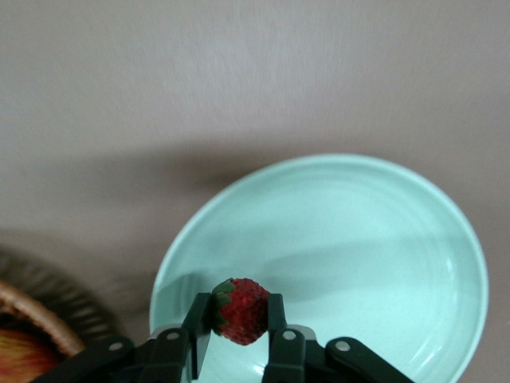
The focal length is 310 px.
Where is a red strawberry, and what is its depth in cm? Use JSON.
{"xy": [240, 299], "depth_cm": 15.1}
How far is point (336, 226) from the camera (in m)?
0.19
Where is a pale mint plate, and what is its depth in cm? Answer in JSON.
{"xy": [372, 257], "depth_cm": 19.4}
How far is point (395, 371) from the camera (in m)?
0.10
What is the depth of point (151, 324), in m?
0.17
